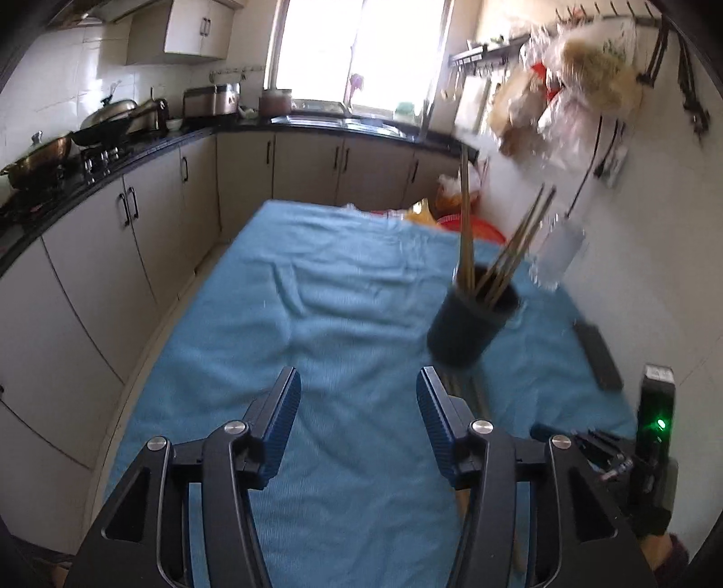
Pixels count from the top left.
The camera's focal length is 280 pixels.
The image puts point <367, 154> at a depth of 51.6 in.
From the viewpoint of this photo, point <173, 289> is 45.2 in away.
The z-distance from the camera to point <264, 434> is 2.9 in.
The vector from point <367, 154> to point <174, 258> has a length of 43.5 in.
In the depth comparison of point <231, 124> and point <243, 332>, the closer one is point <243, 332>.
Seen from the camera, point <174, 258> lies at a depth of 43.9 in.
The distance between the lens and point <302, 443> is 8.6 in.
